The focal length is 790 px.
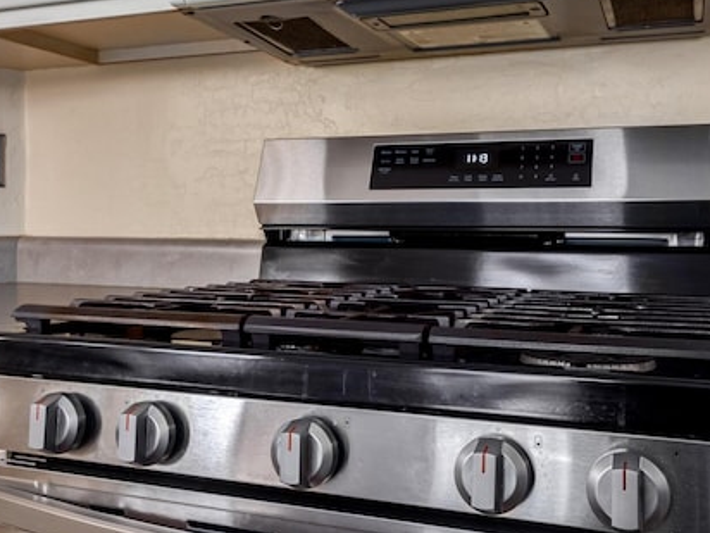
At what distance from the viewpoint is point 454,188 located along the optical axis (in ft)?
4.15

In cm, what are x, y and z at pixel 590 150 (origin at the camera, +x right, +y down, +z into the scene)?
(36, -18, 119)

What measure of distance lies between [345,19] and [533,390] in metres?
0.75

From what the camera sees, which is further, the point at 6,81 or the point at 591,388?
the point at 6,81

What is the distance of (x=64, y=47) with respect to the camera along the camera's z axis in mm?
1576

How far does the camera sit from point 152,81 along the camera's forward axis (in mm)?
1648

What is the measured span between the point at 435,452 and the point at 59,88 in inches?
55.2

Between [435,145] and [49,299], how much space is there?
2.45 feet

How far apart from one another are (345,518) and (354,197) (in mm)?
701

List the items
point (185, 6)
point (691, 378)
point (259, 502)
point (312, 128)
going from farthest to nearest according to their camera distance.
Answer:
1. point (312, 128)
2. point (185, 6)
3. point (259, 502)
4. point (691, 378)

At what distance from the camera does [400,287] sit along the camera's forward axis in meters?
1.24

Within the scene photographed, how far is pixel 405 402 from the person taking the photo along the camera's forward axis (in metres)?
0.70

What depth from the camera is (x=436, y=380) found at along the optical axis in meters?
0.69

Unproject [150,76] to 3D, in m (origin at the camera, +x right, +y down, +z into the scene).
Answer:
(-0.43, -0.40, 1.65)

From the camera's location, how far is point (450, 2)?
3.51 feet

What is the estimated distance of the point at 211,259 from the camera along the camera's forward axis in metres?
1.55

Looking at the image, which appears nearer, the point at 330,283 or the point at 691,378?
the point at 691,378

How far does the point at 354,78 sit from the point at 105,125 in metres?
0.59

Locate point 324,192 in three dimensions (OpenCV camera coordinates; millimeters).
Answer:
(-52, -129, 1359)

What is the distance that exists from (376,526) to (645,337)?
0.97ft

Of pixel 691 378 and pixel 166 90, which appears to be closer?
pixel 691 378

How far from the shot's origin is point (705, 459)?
0.60 m

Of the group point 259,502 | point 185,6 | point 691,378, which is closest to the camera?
point 691,378
